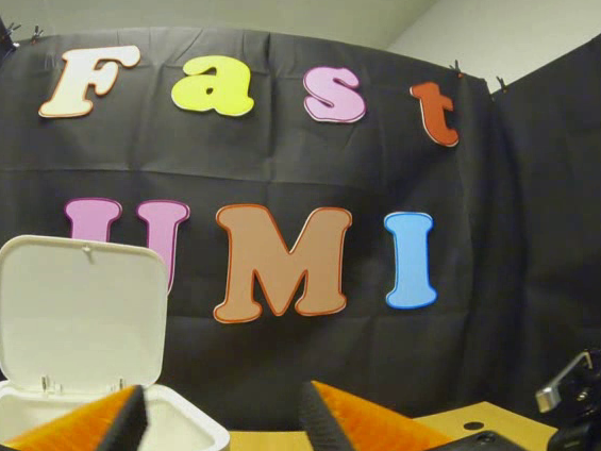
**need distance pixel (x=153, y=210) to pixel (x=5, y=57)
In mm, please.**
820 mm

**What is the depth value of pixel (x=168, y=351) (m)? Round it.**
0.63 m

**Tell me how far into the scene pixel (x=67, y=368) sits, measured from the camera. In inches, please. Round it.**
10 in

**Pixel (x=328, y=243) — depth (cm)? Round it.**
77 cm

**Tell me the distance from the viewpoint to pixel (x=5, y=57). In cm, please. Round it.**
62 cm

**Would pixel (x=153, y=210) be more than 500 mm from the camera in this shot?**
yes

